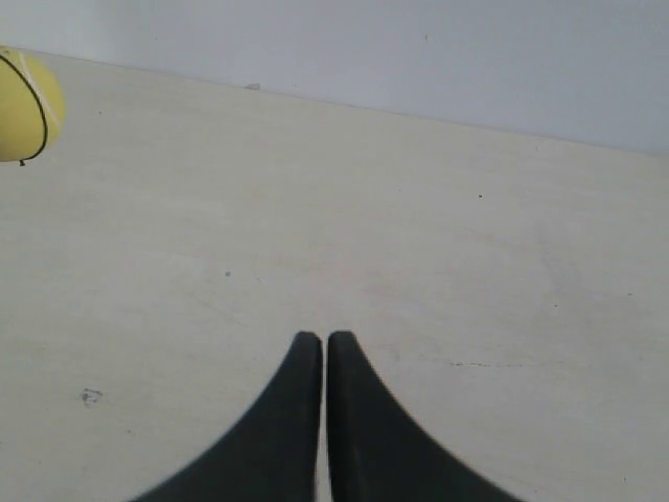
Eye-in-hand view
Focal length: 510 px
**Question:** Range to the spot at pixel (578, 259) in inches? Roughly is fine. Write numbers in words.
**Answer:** Eighteen inches.

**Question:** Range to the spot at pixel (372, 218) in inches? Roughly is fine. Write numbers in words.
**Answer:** Eighteen inches.

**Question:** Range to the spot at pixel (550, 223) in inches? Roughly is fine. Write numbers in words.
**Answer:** Nineteen inches.

